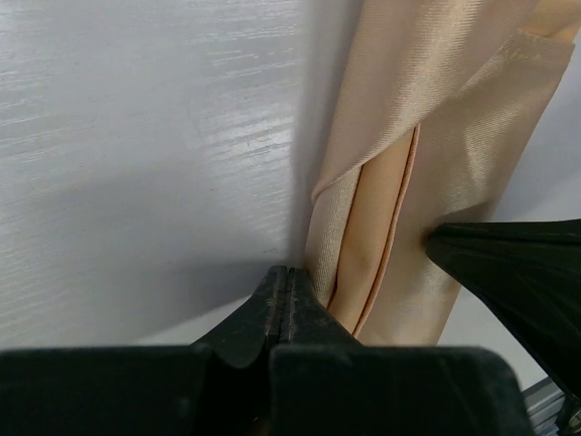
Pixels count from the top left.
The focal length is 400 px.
1. From this vantage point, how far off is the point at x=105, y=52?
It's about 0.098 metres away.
2. Compared with the point at x=450, y=284, is the point at x=76, y=64 farther from the camera?
No.
3. Range to the point at x=184, y=198?
It's roughly 0.122 metres from the lens.
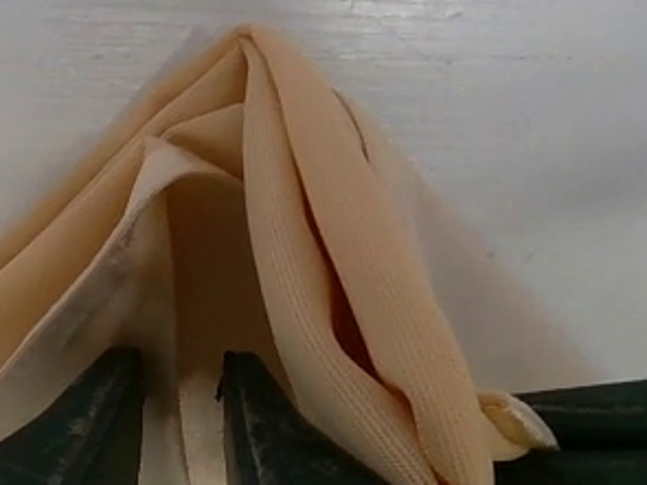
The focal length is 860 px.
4. From this vantage point, how far off is the point at x=218, y=93?
It's about 0.150 metres away.
5. Range to the point at x=88, y=330?
It's roughly 0.143 metres from the lens.
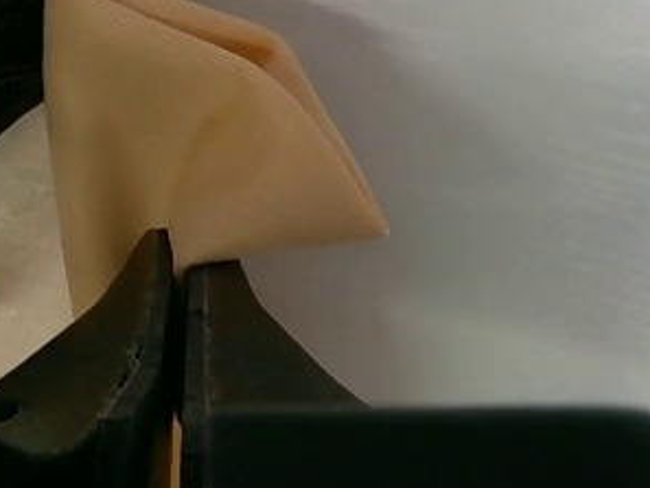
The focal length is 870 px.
6. From this vantage point, how far off is the point at x=379, y=349?
It's about 0.183 metres away.
7. Range to the point at x=408, y=230?
It's roughly 0.172 metres from the lens.
